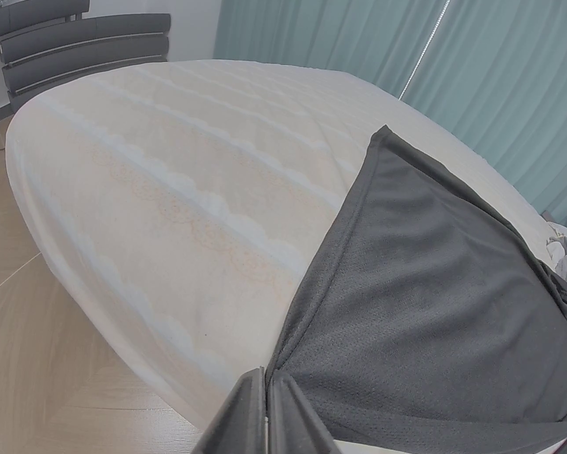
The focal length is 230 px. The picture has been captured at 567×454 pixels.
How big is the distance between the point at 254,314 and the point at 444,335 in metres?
0.119

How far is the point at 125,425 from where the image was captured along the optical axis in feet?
0.908

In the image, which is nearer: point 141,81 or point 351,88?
point 141,81

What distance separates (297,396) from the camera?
0.063m

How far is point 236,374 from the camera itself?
0.092 meters

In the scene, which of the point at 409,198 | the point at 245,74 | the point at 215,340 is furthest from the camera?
the point at 245,74

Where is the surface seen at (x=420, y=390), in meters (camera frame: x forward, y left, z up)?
(0.090, -0.073, -0.082)

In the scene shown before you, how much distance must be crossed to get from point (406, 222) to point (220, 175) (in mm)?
156

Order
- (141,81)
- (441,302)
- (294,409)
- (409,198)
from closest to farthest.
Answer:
(294,409)
(441,302)
(409,198)
(141,81)

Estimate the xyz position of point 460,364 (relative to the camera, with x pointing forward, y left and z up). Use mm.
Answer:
(105, -112, -80)

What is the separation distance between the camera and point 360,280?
12.7 centimetres

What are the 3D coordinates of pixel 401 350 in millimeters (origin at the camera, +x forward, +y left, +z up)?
(103, -64, -63)

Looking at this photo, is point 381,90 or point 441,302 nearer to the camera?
point 441,302

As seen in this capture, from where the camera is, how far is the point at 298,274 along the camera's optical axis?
12.7 cm

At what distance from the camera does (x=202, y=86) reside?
302 millimetres

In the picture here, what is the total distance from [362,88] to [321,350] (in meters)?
0.998

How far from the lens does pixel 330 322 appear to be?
0.343 feet

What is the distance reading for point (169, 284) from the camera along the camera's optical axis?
10.7 centimetres

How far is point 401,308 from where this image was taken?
12.1 centimetres

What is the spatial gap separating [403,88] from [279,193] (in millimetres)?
1652

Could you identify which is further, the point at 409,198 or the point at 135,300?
the point at 409,198

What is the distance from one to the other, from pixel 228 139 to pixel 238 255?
126mm

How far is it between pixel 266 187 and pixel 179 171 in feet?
0.211
